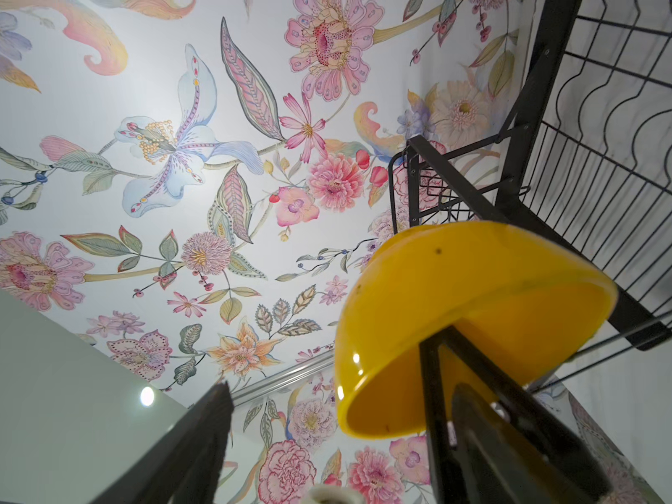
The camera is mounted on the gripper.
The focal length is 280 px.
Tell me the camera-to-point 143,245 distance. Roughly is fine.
~51 cm

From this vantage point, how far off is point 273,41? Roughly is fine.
~38 cm

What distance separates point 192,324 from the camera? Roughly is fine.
~66 cm

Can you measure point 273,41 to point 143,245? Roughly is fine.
~39 cm

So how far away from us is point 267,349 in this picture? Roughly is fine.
~79 cm

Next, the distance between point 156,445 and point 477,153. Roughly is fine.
~66 cm

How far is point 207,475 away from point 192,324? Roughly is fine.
~65 cm

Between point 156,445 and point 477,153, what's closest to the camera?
Point 156,445

